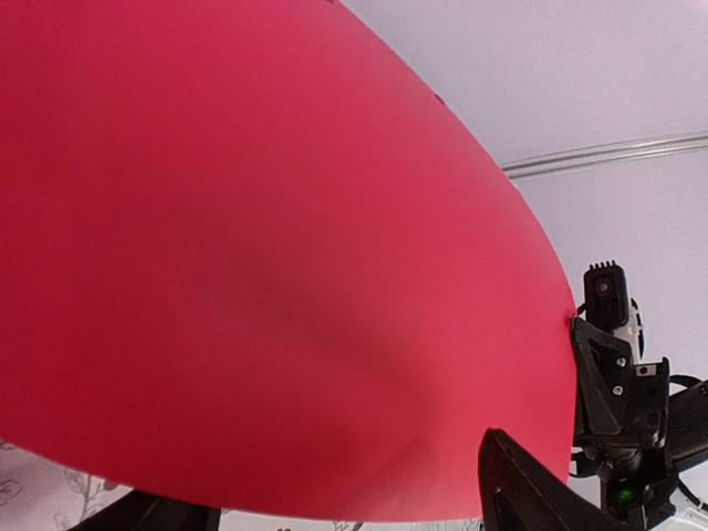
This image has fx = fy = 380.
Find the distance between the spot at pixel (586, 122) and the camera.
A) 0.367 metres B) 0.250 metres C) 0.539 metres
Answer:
C
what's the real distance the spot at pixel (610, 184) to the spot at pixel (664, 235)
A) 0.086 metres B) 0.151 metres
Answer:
B
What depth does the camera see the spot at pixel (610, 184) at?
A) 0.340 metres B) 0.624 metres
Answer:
B
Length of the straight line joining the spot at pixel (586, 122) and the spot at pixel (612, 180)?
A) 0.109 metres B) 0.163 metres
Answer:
B
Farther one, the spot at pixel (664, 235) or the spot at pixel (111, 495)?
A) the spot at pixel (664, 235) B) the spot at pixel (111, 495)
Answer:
A
